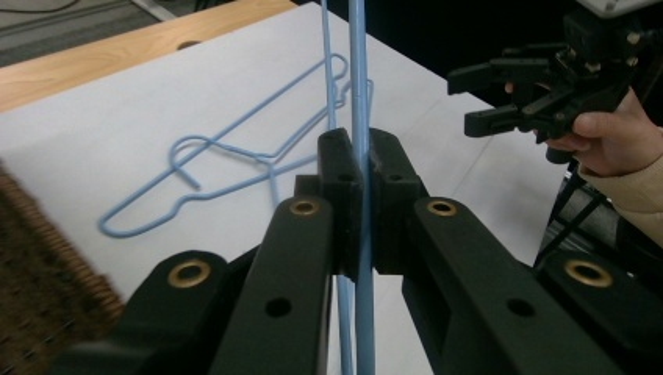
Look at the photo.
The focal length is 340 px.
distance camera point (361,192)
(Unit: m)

0.089

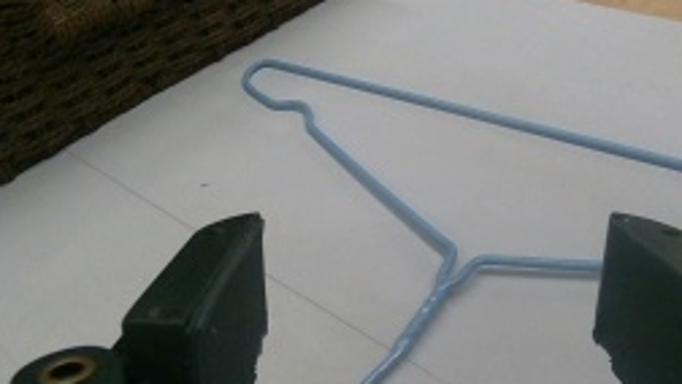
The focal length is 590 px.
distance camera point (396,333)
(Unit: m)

0.224

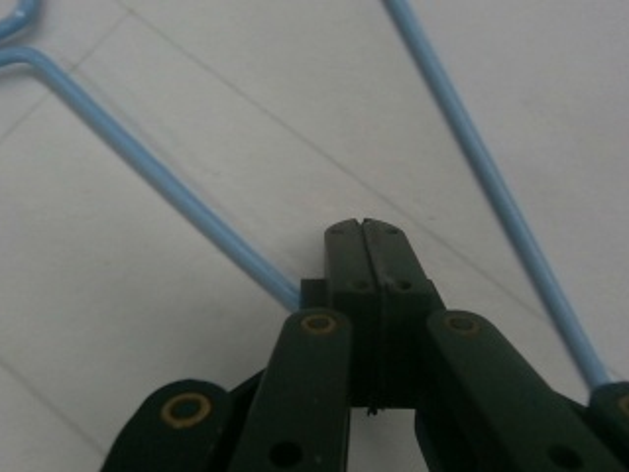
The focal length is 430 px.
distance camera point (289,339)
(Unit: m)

0.063

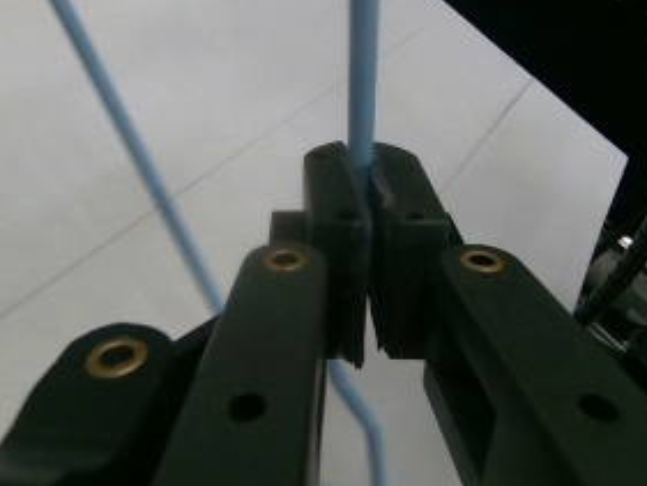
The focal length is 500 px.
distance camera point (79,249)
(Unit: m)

0.196

